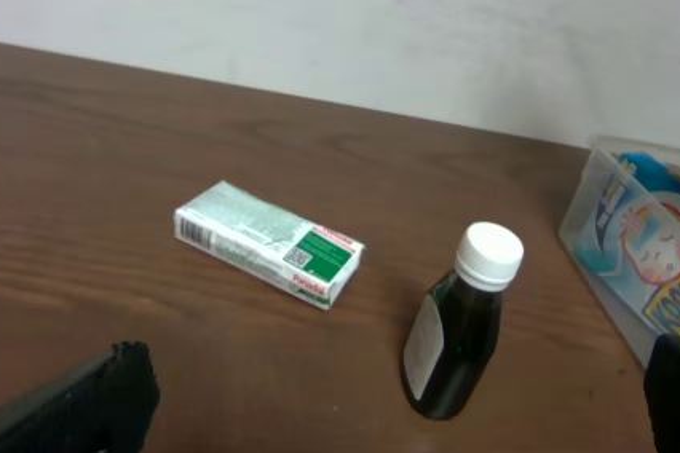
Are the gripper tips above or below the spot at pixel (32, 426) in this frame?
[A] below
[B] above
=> [B]
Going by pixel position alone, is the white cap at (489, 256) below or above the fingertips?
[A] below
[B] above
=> [B]
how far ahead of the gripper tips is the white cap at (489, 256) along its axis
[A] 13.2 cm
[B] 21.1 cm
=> [A]
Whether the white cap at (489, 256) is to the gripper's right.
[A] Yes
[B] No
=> [A]
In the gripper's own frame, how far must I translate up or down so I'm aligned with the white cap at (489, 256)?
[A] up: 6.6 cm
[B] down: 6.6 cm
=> [B]
